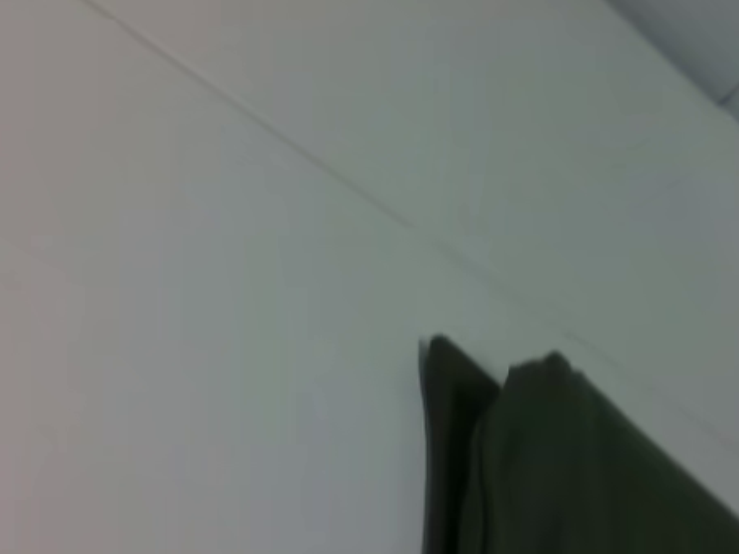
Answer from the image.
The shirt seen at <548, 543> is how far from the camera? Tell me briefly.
The shirt seen at <548, 543> appears at a camera distance of 302 millimetres.
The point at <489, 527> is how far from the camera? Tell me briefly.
The point at <489, 527> appears at a camera distance of 284 millimetres.
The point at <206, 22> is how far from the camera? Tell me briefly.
The point at <206, 22> appears at a camera distance of 369 millimetres.
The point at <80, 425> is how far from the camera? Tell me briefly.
The point at <80, 425> appears at a camera distance of 216 millimetres.
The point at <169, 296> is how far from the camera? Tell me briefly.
The point at <169, 296> appears at a camera distance of 261 millimetres.
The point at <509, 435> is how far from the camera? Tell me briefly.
The point at <509, 435> appears at a camera distance of 323 millimetres.
